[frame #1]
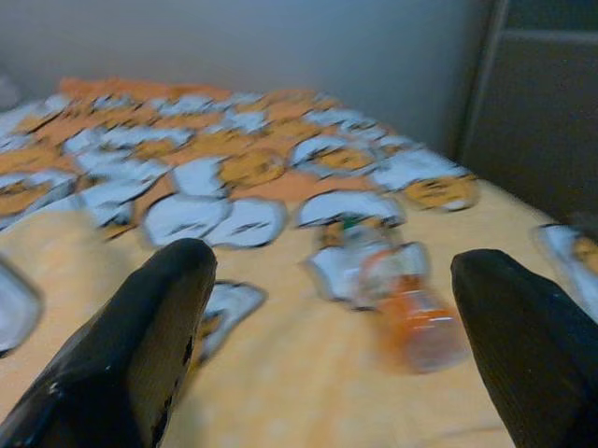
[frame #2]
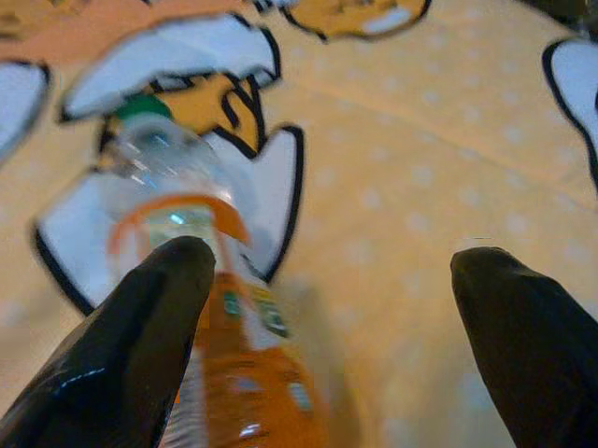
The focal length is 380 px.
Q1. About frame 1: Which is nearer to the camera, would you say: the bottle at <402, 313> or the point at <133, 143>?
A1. I'd say the bottle at <402, 313>.

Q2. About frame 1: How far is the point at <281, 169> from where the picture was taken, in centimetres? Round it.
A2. Roughly 62 centimetres.

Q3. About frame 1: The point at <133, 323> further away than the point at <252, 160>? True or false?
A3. false

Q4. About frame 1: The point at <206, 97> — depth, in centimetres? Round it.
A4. The camera is 104 centimetres from the point at <206, 97>.

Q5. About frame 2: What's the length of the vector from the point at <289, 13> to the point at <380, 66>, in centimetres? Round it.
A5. About 9 centimetres.

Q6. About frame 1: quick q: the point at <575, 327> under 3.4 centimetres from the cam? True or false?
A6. false

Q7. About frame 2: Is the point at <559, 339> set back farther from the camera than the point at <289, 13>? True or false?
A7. false

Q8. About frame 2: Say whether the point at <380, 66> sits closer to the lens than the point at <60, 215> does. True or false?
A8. false

